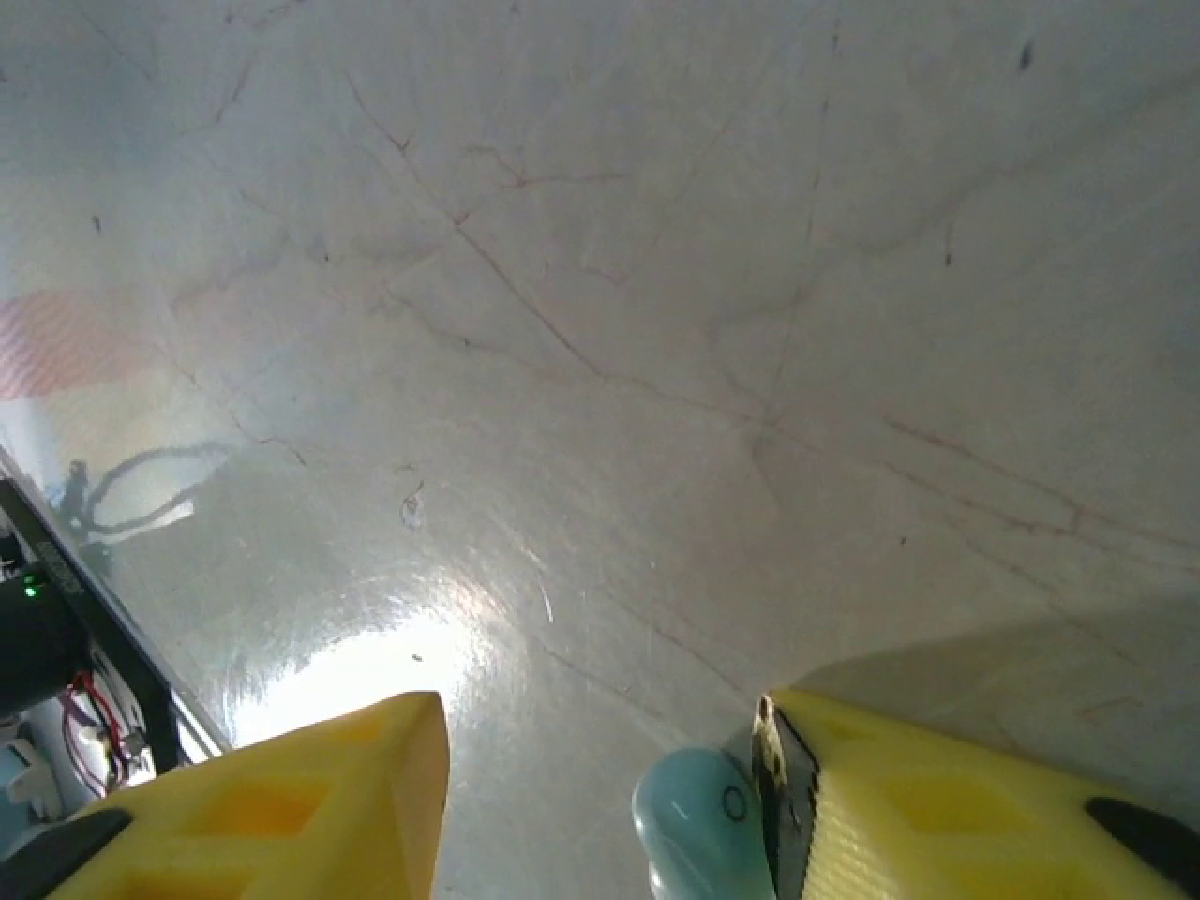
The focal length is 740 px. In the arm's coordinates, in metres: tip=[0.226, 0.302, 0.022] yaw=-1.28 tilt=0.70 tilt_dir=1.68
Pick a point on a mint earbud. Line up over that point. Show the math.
Mint earbud: at (692, 829)
Spot straight below the gripper: (663, 679)
Error right in the image ≈ 0.012 m
Error up in the image ≈ -0.011 m
Image right, in the arm's axes = (cos(yaw), sin(yaw)) = (cos(-1.28), sin(-1.28)) = (0.287, -0.958)
Image up, in the arm's axes = (-sin(yaw), cos(yaw)) = (0.958, 0.287)
Move = error right × image right + error up × image up = 0.012 × (0.287, -0.958) + (-0.011) × (0.958, 0.287) = (-0.007, -0.015) m
Target = tip + move = (0.226, 0.302) + (-0.007, -0.015) = (0.219, 0.287) m
Distance to move = √((-0.007)² + (-0.015)²) = 0.017 m
Lined up before moving (within 0.02 m)? 0.017 < 0.02, so yes
